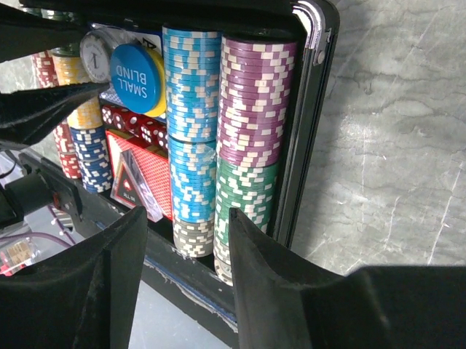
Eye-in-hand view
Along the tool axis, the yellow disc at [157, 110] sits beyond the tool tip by 0.102 metres.
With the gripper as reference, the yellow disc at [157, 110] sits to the left.
